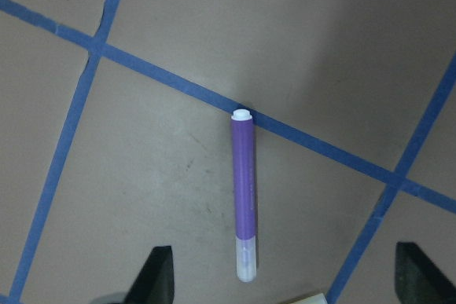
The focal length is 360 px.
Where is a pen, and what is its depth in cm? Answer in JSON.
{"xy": [241, 123], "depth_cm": 26.0}
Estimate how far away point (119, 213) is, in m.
0.293
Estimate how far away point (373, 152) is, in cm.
27.1
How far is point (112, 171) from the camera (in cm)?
28.7
